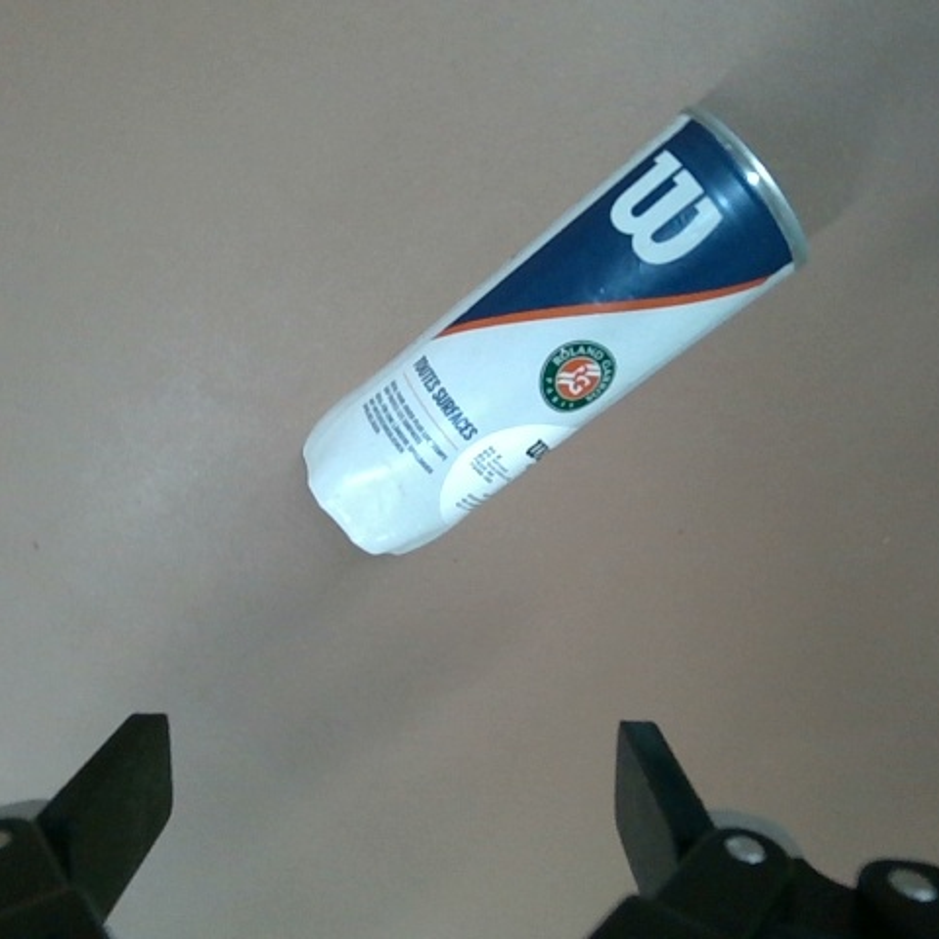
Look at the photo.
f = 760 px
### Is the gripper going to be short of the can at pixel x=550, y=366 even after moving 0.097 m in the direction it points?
Yes.

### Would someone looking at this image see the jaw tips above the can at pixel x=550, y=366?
No.

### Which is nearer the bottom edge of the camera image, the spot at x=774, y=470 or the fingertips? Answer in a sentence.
The fingertips are nearer the bottom of the camera image than the spot at x=774, y=470.

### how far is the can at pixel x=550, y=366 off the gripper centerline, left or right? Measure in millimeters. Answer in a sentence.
The off-center distance of the can at pixel x=550, y=366 from the gripper centerline is 51 mm to the right.

